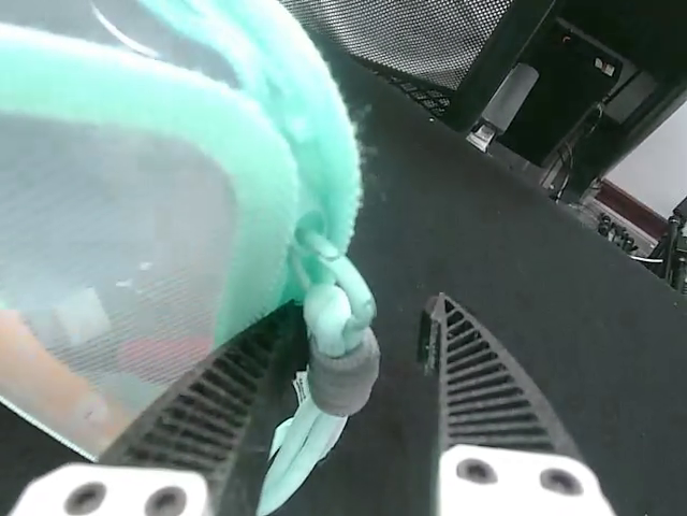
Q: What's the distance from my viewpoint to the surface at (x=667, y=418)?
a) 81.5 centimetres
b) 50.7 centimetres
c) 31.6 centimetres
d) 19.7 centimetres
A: c) 31.6 centimetres
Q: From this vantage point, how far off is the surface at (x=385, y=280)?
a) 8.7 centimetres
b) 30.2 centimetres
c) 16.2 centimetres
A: b) 30.2 centimetres
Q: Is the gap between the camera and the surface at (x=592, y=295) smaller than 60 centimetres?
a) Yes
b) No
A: a) Yes
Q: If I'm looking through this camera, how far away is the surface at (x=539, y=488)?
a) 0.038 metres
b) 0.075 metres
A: b) 0.075 metres
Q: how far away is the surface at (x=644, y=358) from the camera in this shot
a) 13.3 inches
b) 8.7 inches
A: a) 13.3 inches
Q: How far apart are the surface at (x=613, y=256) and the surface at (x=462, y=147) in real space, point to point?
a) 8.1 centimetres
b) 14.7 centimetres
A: b) 14.7 centimetres
